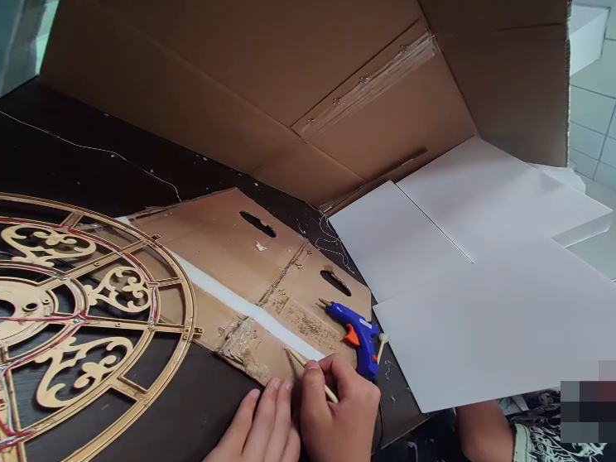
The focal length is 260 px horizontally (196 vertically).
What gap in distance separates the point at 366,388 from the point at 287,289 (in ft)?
0.61

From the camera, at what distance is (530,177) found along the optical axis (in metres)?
0.47

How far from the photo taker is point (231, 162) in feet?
1.94

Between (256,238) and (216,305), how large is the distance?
17.4 centimetres

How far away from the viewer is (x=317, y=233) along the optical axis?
635 mm

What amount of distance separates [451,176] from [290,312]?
1.740ft

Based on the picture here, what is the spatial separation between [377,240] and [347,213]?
0.516 ft

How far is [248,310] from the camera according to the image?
0.32 meters

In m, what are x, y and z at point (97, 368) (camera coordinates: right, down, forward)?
(-0.147, 0.128, 0.192)

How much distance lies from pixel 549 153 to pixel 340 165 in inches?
16.20

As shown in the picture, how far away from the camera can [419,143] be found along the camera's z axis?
1.973 feet

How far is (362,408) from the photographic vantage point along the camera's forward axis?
0.778 ft

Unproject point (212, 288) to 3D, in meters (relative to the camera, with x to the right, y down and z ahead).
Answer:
(-0.108, 0.086, 0.307)

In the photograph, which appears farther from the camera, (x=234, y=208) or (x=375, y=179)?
(x=375, y=179)

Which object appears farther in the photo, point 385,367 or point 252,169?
point 252,169

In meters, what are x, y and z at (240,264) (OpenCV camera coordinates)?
(-0.093, 0.062, 0.371)

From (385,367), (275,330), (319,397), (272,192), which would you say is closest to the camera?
(319,397)

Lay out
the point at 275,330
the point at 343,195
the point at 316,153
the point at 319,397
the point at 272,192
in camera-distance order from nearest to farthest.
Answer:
the point at 319,397 → the point at 275,330 → the point at 316,153 → the point at 272,192 → the point at 343,195

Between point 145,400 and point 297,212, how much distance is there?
1.705ft

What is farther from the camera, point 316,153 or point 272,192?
point 272,192

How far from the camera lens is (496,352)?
0.38 m

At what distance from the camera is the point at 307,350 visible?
32.7 cm

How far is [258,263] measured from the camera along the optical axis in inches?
15.64
